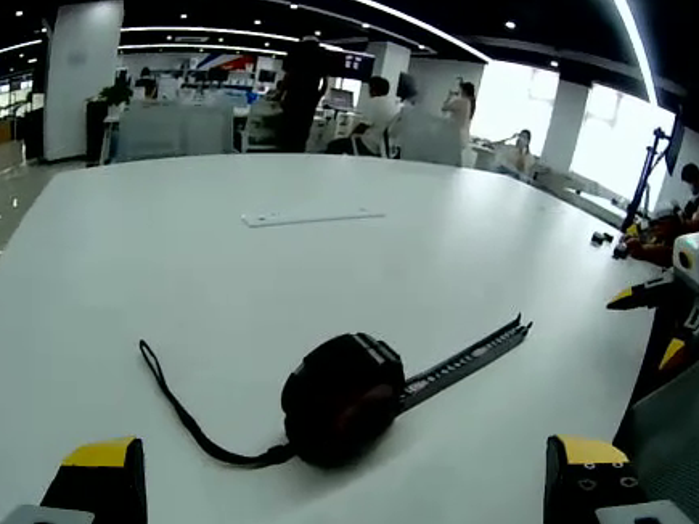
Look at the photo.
How far is the point at <126, 150> from me, looking through this camera? [m] Round it. The depth is 1.1 m.
By what amount is the point at <500, 87> deeper than the point at <249, 481>? [m] Round it. Something like 5.1 m.
Camera distance of the point at <76, 196>? [m] Round it. The camera is 0.6 m from the point at <76, 196>.
In terms of depth, which comes first from the camera: the point at <532, 79> or the point at <604, 82>? The point at <604, 82> is nearer.
From the viewpoint of this shot, is the point at <616, 195> under 2.5 m away? no
